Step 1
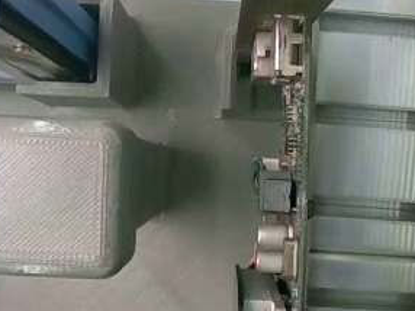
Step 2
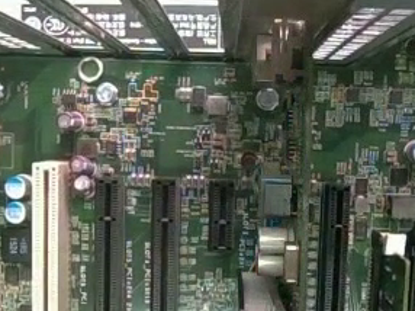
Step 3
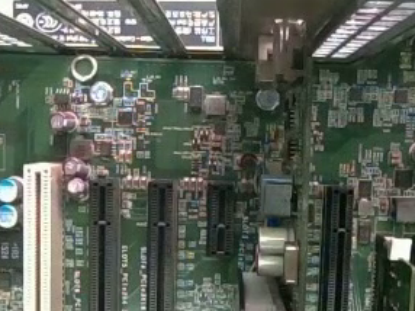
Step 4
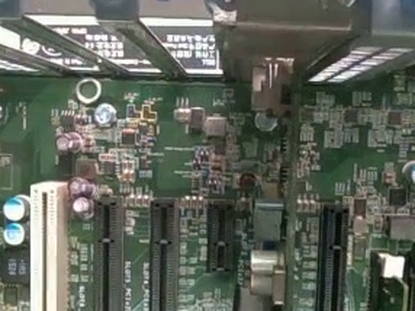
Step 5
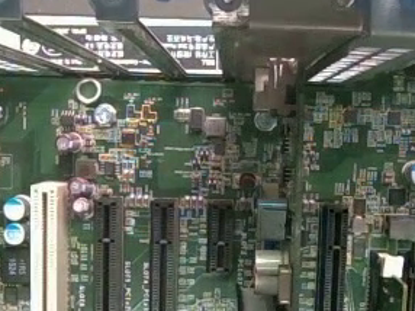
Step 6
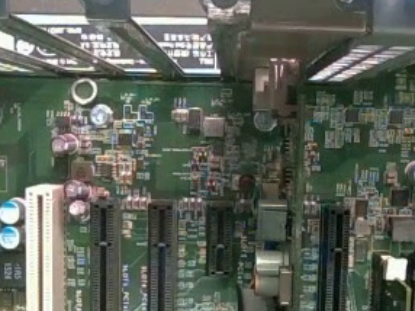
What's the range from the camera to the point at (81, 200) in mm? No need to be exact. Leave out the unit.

201

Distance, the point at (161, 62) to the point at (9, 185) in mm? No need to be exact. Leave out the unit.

83

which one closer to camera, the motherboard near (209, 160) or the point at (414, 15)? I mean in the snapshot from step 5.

point at (414, 15)

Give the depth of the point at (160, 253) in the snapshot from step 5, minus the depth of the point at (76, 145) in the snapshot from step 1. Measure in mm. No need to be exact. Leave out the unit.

110

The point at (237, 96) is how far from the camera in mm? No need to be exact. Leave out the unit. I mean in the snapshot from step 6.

204

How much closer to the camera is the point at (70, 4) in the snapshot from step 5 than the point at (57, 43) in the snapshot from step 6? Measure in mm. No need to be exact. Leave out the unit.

29

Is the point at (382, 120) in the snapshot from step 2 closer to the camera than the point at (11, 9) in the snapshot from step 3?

No.

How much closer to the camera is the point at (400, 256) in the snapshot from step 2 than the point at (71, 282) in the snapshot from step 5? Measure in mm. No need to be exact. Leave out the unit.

29

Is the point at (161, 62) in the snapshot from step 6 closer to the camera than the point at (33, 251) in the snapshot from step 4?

Yes.

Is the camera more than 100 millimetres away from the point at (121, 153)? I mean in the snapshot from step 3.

Yes.

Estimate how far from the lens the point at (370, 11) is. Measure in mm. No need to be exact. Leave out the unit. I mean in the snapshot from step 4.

97

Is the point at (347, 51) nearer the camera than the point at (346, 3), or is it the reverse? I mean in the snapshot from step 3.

point at (346, 3)

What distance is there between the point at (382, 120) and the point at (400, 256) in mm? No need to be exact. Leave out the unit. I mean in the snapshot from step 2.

51

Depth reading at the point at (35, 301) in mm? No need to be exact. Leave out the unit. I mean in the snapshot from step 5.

203

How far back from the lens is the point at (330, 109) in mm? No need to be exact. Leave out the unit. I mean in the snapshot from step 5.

207

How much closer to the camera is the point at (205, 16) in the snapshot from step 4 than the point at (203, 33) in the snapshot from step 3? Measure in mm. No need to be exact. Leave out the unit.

94

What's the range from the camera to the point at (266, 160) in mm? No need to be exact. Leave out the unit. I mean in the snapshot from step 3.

202

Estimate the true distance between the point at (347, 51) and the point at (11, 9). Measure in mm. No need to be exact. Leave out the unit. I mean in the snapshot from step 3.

94

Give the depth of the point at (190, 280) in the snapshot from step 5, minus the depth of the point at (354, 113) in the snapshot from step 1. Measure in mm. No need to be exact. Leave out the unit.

-34

